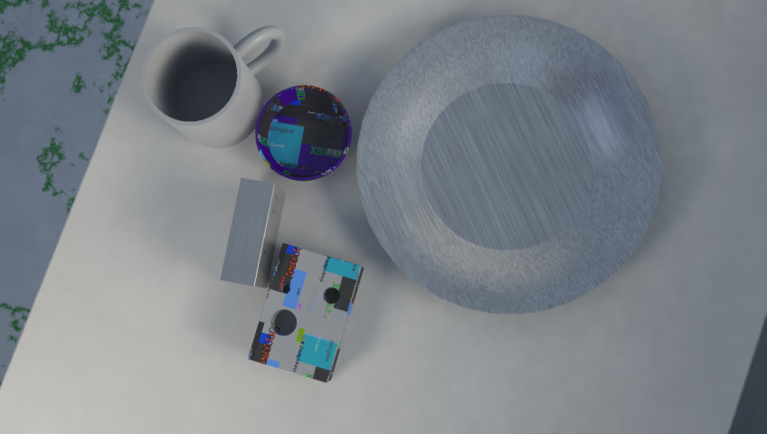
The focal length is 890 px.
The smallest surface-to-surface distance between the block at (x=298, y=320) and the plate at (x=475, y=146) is 2.0 cm.
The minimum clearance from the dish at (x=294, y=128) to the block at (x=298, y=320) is 4.8 cm.
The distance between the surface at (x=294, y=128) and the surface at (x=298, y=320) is 14.9 cm.
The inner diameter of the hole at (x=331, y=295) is 1.2 cm.
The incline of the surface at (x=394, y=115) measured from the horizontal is 24 degrees.
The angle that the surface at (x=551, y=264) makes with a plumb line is 68 degrees.
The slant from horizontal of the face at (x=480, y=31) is 24 degrees.
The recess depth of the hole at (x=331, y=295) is 1.9 cm.
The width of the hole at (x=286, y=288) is 0.6 cm.
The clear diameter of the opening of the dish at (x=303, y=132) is 6.9 cm.
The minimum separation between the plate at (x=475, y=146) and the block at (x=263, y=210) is 5.8 cm.
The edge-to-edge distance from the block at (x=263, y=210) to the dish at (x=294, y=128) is 0.9 cm.
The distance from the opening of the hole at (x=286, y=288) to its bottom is 0.4 cm.
